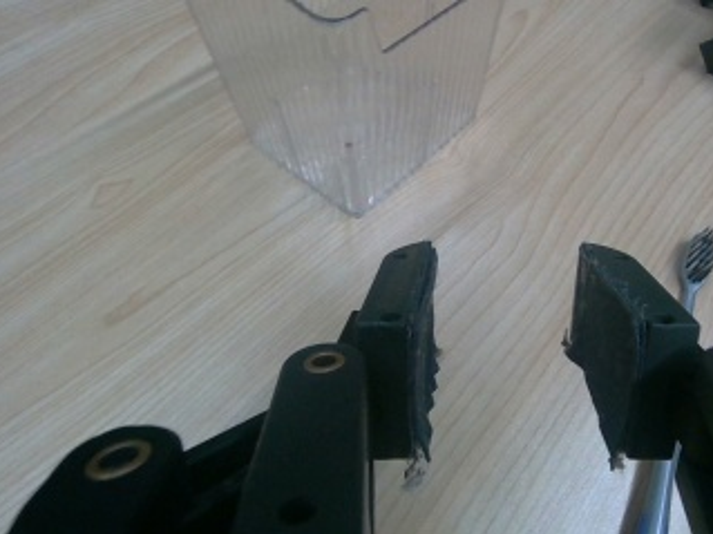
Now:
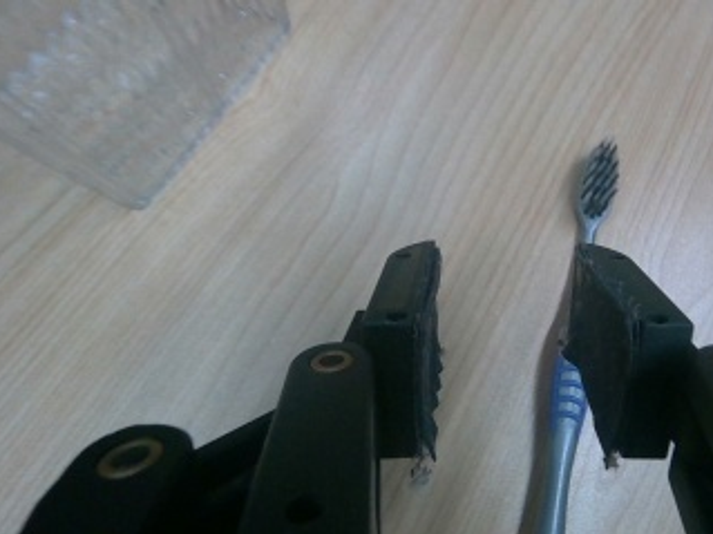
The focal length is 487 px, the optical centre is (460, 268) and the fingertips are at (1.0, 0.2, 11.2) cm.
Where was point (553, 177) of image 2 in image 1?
[661, 251]
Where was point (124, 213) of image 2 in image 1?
[345, 218]
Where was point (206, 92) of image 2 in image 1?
[411, 148]
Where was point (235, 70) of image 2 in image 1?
[434, 138]
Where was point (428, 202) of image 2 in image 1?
[568, 251]
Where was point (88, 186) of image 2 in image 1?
[323, 195]
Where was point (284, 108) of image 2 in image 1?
[467, 168]
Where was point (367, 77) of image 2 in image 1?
[528, 158]
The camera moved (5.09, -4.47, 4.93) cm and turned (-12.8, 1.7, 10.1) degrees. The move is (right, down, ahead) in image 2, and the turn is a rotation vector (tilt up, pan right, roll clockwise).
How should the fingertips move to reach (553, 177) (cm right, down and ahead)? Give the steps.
In image 1: (661, 251)
Lens distortion: small
Corrected for the turn = (661, 251) rotated by (12.8, -1.7, -10.1) degrees = (636, 105)
Parallax in x = 636 - 553 = 83 px
Pixels from centre = 636 - 460 = 176 px
Depth = (focal length · move right - pixels from centre · move ahead) / parallax = (487 · 5.09 - 176 · 4.93) / 83 = (2478.83 - 867.68) / 83 = 1611.15 / 83 = 19.4 cm
Right of the camera = (x - centre x) · depth / focal length = (553 - 460) · 19.4 / 487 = 3.7 cm
Down from the camera = (y - centre y) · depth / focal length = (177 - 268) · 19.4 / 487 = -3.6 cm
Offset = (right, down, depth) - fingertips = (3.7, -3.6, 19.4) - (1.0, 0.2, 11.2) = (2.7, -3.8, 8.2) cm
Would the fingertips close on that exact spot? no
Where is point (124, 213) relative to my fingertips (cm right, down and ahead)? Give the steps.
In image 1: (345, 218)
Lens distortion: small
Corrected for the turn = (345, 218) rotated by (12.8, -1.7, -10.1) degrees = (307, 127)
Parallax in x = 307 - 124 = 183 px
Pixels from centre = 307 - 460 = -153 px
Depth = (focal length · move right - pixels from centre · move ahead) / parallax = (487 · 5.09 - (-153) · 4.93) / 183 = (2478.83 - (-754.29)) / 183 = 3233.12 / 183 = 17.7 cm
Right of the camera ≈ -12.4 cm
Down from the camera ≈ -2.0 cm
Offset = (right, down, depth) - fingertips = (-12.4, -2.0, 17.7) - (1.0, 0.2, 11.2) = (-13.4, -2.2, 6.5) cm
Would the fingertips close on that exact spot? no
